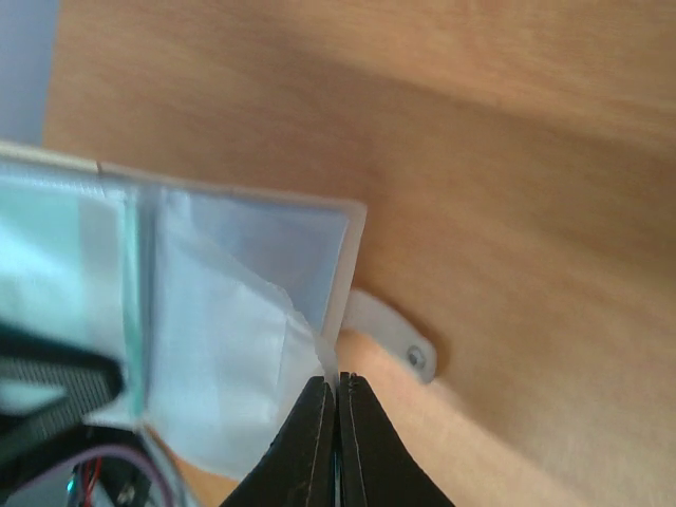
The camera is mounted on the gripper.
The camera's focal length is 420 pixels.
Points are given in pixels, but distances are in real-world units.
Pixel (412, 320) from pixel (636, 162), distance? The distance is about 0.102 meters.
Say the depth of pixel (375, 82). Looks like 0.193 meters.
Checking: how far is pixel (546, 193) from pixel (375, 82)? Estimated: 0.092 meters.
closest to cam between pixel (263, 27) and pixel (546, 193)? Should be pixel (546, 193).
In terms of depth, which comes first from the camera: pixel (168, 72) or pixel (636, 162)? Pixel (636, 162).
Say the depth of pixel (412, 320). Approximately 0.186 meters.
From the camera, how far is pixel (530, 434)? Around 0.158 meters.
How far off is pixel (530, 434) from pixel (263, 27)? It comes to 0.243 meters.
